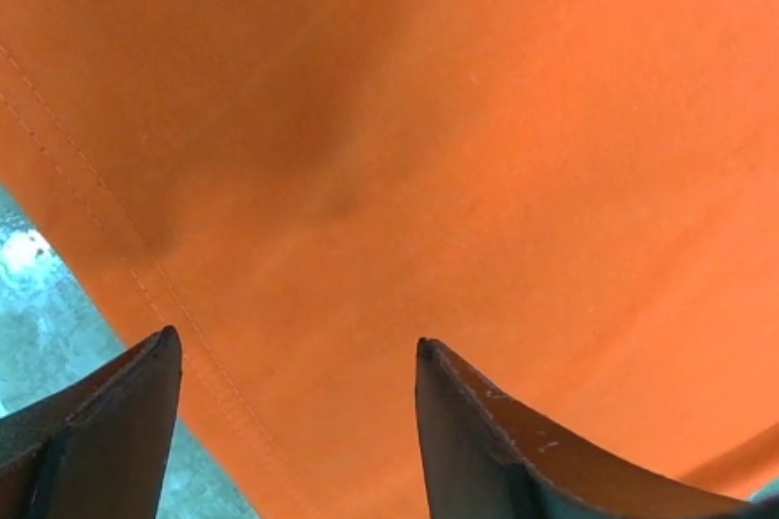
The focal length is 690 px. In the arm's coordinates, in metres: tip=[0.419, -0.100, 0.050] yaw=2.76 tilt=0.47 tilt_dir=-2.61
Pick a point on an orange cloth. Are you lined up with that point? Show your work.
Orange cloth: at (534, 106)
Going straight down, the gripper lands at: (257, 268)
Offset right in the picture ~ 0.075 m
Offset up in the picture ~ 0.038 m
Picture right, in the arm's axes = (cos(yaw), sin(yaw)) = (cos(2.76), sin(2.76)) = (-0.928, 0.372)
Picture up, in the arm's axes = (-sin(yaw), cos(yaw)) = (-0.372, -0.928)
Move = offset right * picture right + offset up * picture up = 0.075 * (-0.928, 0.372) + 0.038 * (-0.372, -0.928) = (-0.084, -0.007) m
Target = tip + move = (0.419, -0.100) + (-0.084, -0.007) = (0.335, -0.107) m
Distance to move = sqrt((-0.084)**2 + (-0.007)**2) = 0.084 m
Lined up (within 0.02 m)? 0.084 >= 0.02, so no
